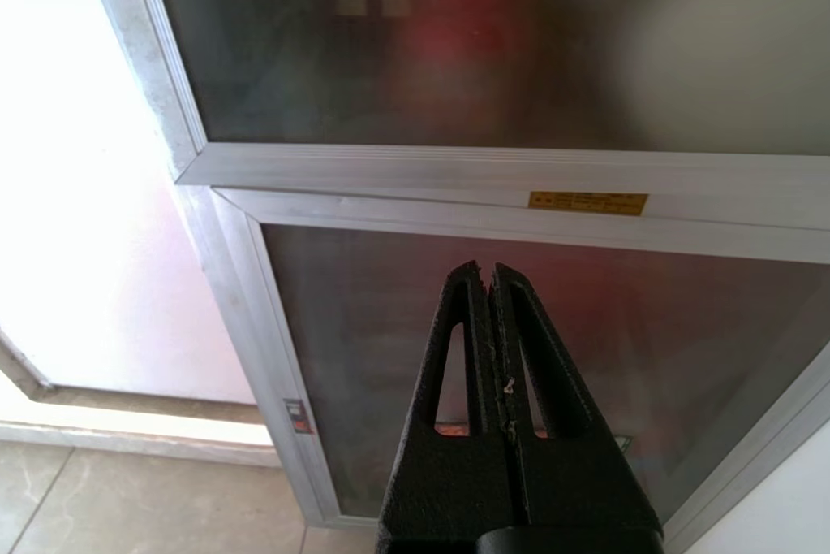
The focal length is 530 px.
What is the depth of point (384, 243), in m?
0.463
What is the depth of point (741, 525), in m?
0.760
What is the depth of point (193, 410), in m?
1.115
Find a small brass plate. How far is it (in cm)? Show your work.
Pixel: (587, 203)
Opposite edges: (528, 201), (645, 205)
Size in the image = √((645 - 528)² + (205 - 201)²) = 117 px
Actual size ≈ 8.9 cm
Depth = focal length · actual size / size in the image = 530 · 8.9 / 117 = 40.3 cm
